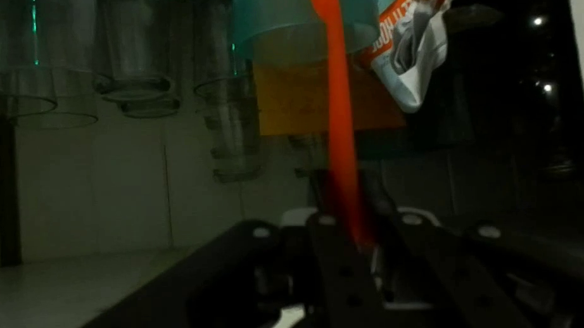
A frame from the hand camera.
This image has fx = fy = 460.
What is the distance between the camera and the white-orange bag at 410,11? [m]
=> 0.248
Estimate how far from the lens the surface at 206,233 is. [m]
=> 0.507
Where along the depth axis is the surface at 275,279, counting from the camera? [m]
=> 0.121
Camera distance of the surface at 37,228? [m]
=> 0.482
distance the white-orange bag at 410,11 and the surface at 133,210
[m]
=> 0.367
